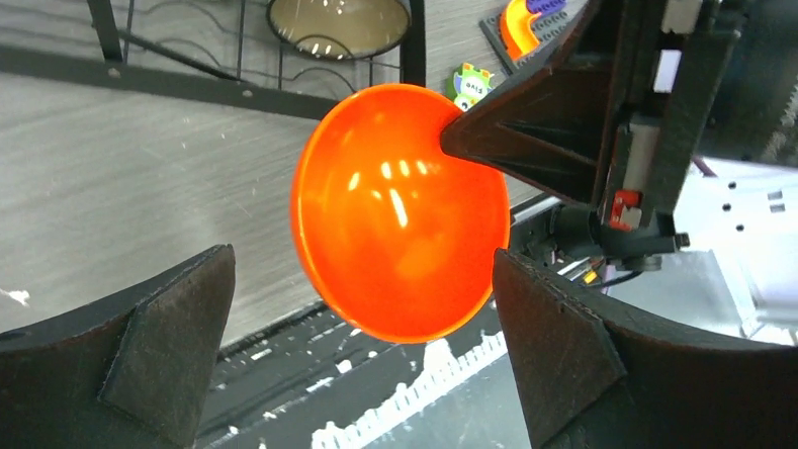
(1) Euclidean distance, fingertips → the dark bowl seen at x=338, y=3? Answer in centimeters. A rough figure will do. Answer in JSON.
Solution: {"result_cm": 32}
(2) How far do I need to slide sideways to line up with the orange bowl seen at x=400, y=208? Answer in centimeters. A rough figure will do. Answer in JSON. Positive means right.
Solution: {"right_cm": 2}
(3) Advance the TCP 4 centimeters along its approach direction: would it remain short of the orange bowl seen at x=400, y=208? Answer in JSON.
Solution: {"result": true}
